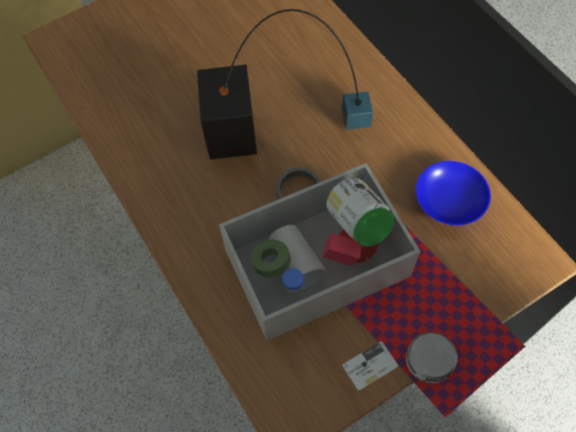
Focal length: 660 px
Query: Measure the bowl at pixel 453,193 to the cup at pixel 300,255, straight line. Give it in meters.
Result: 0.36
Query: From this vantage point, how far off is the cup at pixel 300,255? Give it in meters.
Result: 1.20
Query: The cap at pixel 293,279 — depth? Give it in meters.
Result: 1.17
